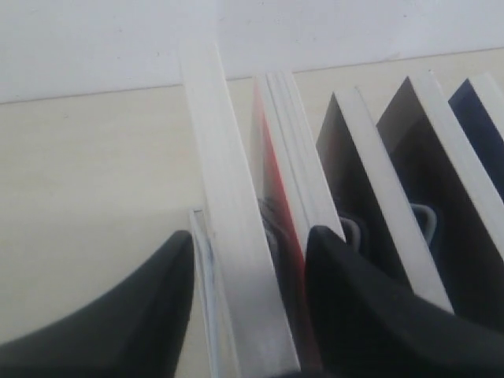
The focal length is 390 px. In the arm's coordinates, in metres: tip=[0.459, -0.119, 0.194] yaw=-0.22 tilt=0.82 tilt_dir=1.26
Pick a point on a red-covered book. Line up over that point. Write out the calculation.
Red-covered book: at (279, 205)
Spot straight below the gripper: (253, 279)
Gap right in the image ≈ 0.012 m
Gap up in the image ≈ 0.030 m
Image right, in the arm's axes = (cos(yaw), sin(yaw)) = (cos(-0.22), sin(-0.22)) = (0.976, -0.218)
Image up, in the arm's axes = (-sin(yaw), cos(yaw)) = (0.218, 0.976)
Move = gap right × image right + gap up × image up = 0.012 × (0.976, -0.218) + 0.030 × (0.218, 0.976) = (0.018, 0.027) m
Target = tip + move = (0.459, -0.119) + (0.018, 0.027) = (0.477, -0.092) m
Distance to move = √(0.018² + 0.027²) = 0.032 m
Already lined up (within 0.02 m)? 0.032 ≥ 0.02, so no
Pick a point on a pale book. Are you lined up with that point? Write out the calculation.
Pale book: at (229, 237)
Spot straight below the gripper: (253, 279)
Gap right in the image ≈ -0.008 m
Gap up in the image ≈ 0.015 m
Image right, in the arm's axes = (cos(yaw), sin(yaw)) = (cos(-0.22), sin(-0.22)) = (0.976, -0.218)
Image up, in the arm's axes = (-sin(yaw), cos(yaw)) = (0.218, 0.976)
Move = gap right × image right + gap up × image up = -0.008 × (0.976, -0.218) + 0.015 × (0.218, 0.976) = (-0.005, 0.016) m
Target = tip + move = (0.459, -0.119) + (-0.005, 0.016) = (0.454, -0.103) m
Distance to move = √((-0.005)² + 0.016²) = 0.017 m
Lined up (within 0.02 m)? 0.017 < 0.02, so yes
